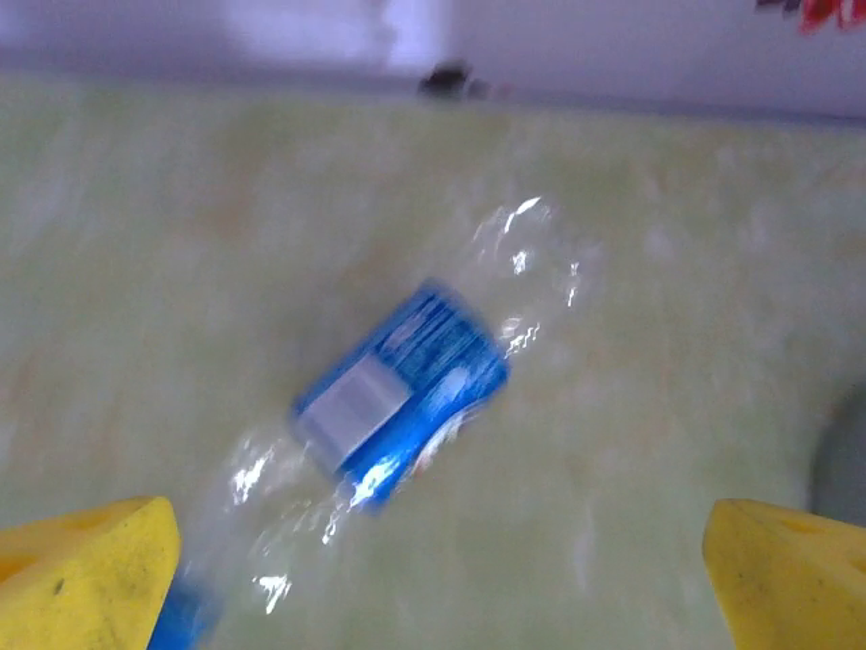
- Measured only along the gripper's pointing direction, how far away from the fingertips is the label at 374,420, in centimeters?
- About 9.4 cm
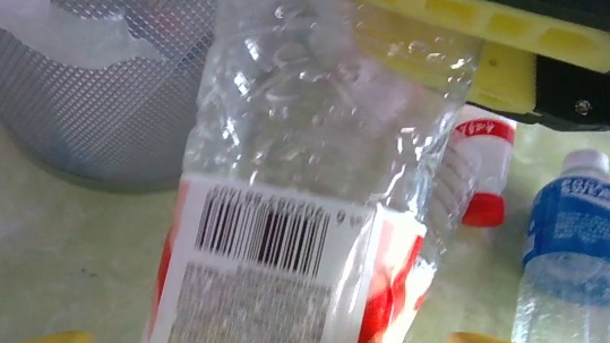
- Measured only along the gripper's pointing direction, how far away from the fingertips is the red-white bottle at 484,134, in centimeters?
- About 24.8 cm
